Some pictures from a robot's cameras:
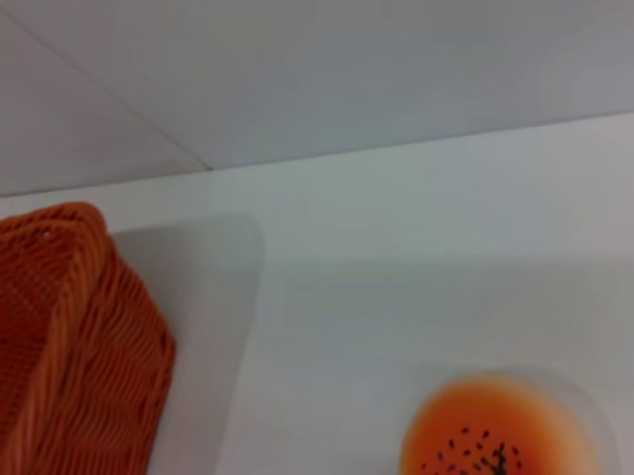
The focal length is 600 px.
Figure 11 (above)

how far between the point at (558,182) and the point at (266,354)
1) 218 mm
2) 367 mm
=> 1
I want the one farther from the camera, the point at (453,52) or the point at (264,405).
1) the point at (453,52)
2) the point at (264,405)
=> 2
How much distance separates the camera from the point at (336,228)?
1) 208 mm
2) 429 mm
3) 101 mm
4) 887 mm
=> 2
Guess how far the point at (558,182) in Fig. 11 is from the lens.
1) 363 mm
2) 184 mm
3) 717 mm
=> 1
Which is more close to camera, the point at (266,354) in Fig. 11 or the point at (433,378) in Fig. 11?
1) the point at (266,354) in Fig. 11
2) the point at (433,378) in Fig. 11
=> 2
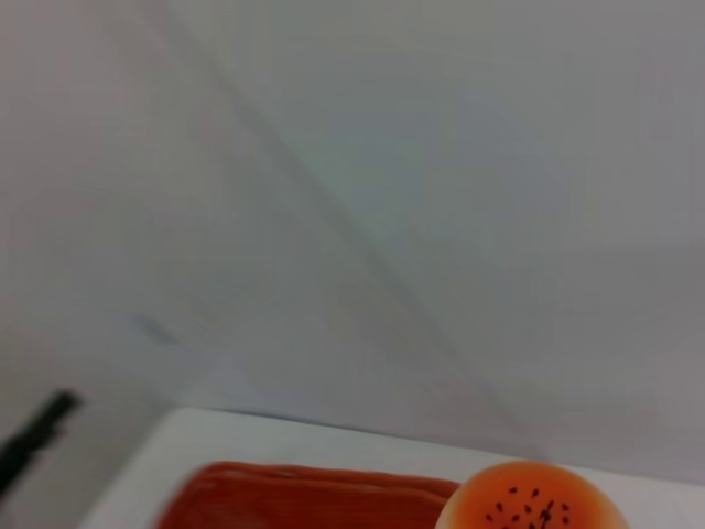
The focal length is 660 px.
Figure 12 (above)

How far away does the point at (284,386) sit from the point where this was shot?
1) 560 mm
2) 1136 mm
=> 1
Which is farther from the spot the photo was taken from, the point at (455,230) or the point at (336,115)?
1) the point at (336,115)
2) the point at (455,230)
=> 2
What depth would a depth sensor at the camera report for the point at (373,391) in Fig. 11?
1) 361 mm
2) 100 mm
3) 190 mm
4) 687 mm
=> 1
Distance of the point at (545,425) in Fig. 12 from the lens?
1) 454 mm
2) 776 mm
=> 1
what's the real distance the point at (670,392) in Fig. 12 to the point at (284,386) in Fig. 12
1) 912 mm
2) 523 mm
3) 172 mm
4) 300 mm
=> 4
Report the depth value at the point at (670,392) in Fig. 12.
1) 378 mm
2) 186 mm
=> 1
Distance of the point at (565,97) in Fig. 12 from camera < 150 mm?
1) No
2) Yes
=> 1
